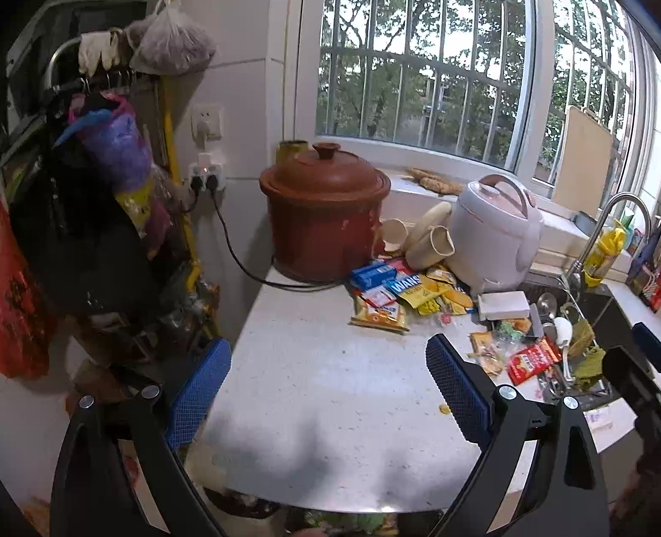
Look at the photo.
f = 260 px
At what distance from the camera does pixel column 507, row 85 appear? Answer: 50.1 centimeters
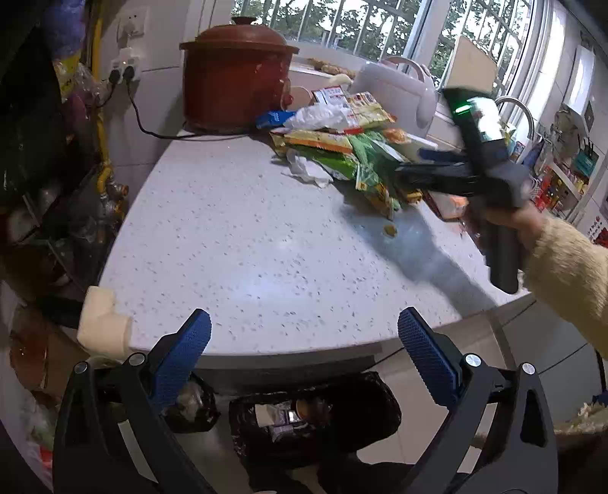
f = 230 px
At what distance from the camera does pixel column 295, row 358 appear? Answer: 17.4 centimeters
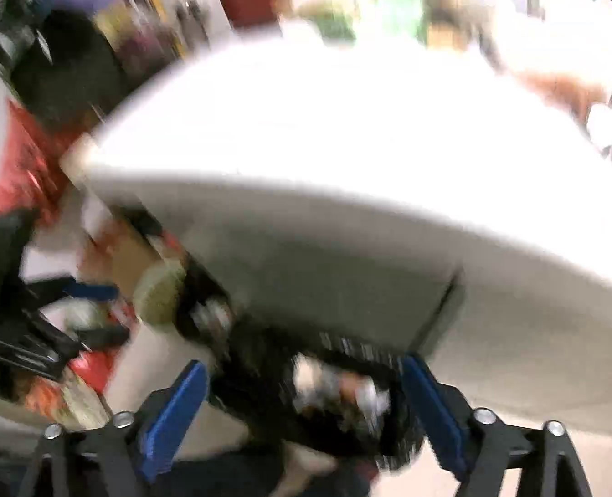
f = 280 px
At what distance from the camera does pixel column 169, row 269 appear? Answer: 101.3 centimeters
